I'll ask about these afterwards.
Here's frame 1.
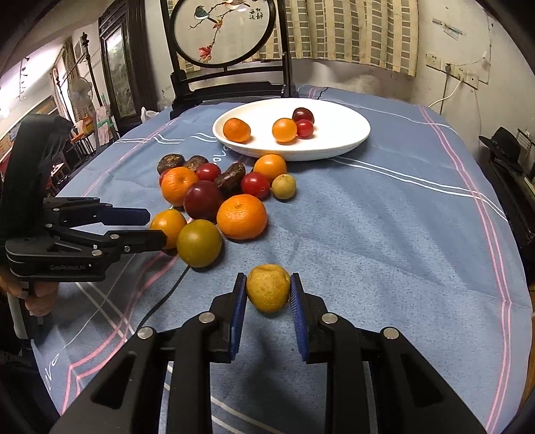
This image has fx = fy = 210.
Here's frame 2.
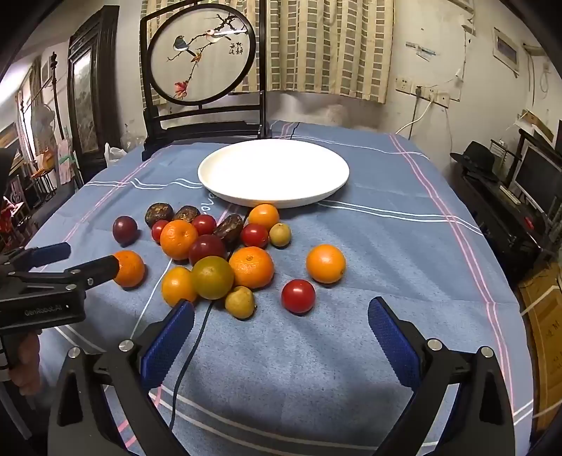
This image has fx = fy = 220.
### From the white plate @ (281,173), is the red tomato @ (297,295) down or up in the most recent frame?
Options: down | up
down

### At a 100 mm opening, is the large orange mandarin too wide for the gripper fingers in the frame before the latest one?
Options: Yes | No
No

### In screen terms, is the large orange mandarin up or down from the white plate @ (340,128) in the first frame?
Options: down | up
down

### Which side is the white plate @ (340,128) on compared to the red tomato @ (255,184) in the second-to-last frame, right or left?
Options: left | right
right

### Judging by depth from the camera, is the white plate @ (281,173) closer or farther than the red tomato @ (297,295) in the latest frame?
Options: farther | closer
farther

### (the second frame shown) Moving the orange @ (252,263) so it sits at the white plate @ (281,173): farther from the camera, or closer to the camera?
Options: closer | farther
farther

